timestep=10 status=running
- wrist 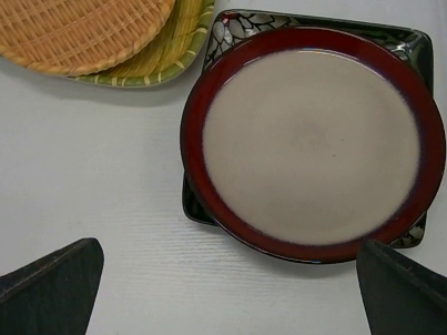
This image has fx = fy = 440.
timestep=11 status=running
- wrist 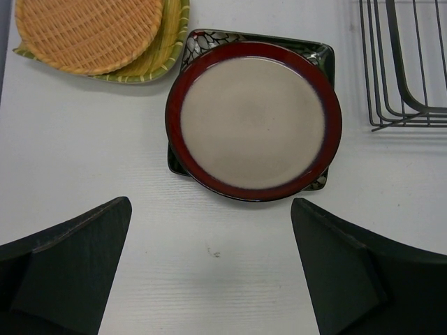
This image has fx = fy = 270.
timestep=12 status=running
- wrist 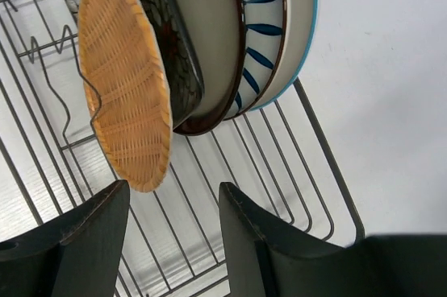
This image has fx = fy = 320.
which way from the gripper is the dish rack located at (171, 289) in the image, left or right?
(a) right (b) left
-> (b) left
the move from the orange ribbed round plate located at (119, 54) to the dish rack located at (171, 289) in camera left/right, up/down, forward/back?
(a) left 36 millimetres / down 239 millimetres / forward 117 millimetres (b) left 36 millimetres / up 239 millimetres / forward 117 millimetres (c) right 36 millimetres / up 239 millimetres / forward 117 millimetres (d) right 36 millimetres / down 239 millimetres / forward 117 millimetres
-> (d) right 36 millimetres / down 239 millimetres / forward 117 millimetres
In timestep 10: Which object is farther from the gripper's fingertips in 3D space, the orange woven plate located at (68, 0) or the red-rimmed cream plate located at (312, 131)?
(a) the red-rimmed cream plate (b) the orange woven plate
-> (b) the orange woven plate
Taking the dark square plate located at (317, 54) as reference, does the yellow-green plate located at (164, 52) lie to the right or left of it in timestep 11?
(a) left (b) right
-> (a) left
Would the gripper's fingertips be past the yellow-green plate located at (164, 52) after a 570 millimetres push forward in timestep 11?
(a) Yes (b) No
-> (a) Yes
